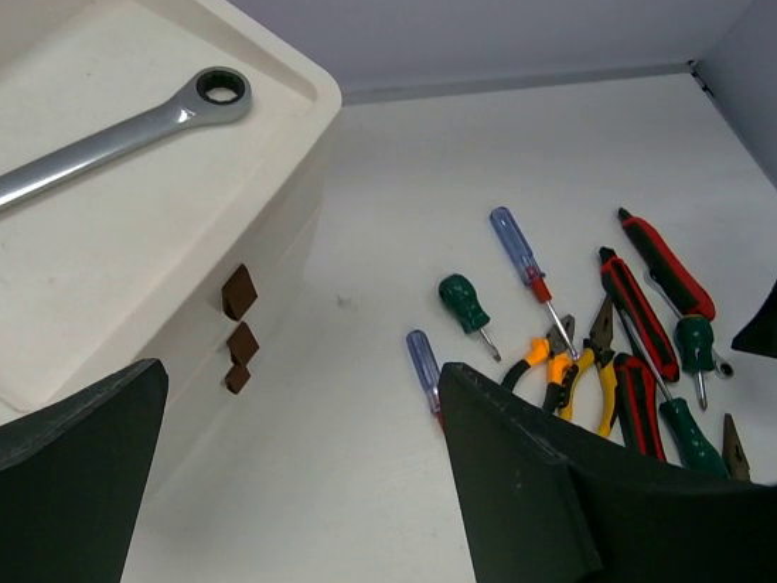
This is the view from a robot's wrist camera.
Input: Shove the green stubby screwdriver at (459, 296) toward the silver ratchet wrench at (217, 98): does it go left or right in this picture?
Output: Left.
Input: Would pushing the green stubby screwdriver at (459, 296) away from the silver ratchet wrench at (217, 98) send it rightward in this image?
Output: Yes.
